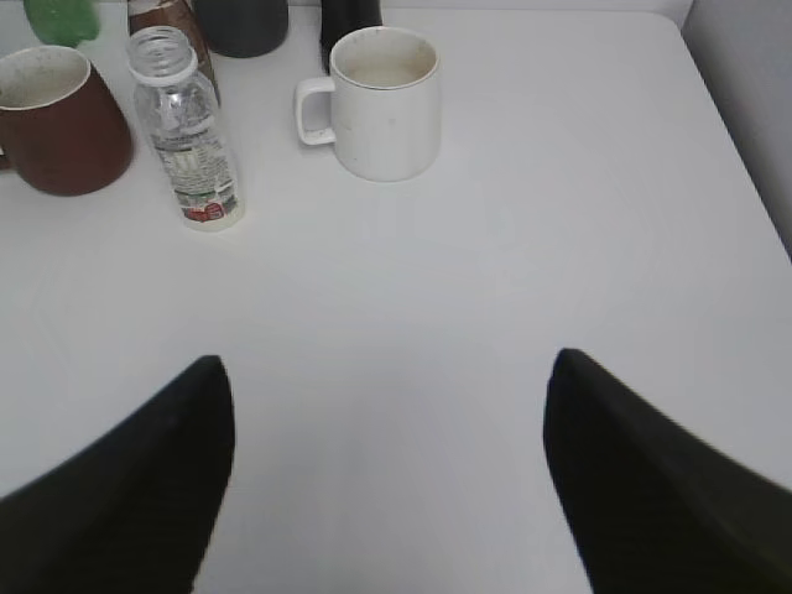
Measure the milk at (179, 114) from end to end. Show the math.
Actual span: about 13.6 cm
Opposite edges: (154, 27), (211, 226)
Apparent span = sqrt((211 - 154)^2 + (226 - 27)^2) = 207 px
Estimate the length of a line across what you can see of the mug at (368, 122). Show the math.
Actual span: about 11.4 cm
Opposite edges: (368, 27), (368, 180)
Apparent span = 180 - 27 = 153 px
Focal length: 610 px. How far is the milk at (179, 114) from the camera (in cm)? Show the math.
Depth = focal length * actual span / apparent span = 610 * 13.6 / 207 = 40.1 cm
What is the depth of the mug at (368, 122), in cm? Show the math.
Depth = focal length * actual span / apparent span = 610 * 11.4 / 153 = 45.5 cm
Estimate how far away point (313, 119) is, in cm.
52.6
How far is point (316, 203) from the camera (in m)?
0.466
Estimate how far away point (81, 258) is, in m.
0.434
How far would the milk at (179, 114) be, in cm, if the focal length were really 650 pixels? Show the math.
Depth = focal length * actual span / apparent span = 650 * 13.6 / 207 = 42.7 cm
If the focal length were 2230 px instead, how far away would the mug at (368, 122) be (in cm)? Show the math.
Depth = focal length * actual span / apparent span = 2230 * 11.4 / 153 = 166.2 cm
